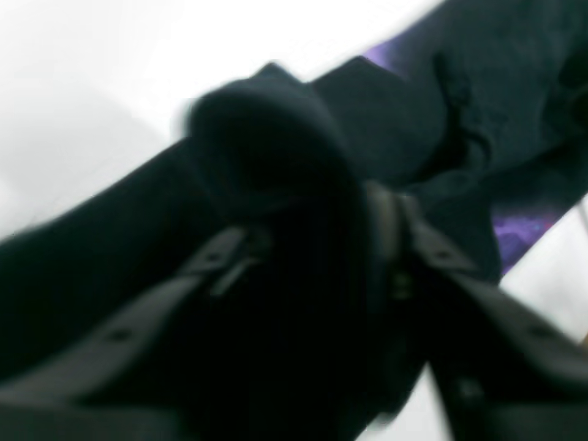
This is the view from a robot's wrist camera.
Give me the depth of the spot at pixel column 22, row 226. Roughly 14.3 centimetres from the viewpoint.
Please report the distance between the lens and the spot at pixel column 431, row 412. Somewhere near 19.4 centimetres.
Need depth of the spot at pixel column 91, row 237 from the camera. Roughly 13.5 centimetres from the viewpoint.
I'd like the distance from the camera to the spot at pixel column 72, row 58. 15.4 centimetres.
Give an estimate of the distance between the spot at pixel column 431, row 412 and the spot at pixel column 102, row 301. About 18.9 centimetres, straight-line.
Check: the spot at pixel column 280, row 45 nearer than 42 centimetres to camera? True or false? True
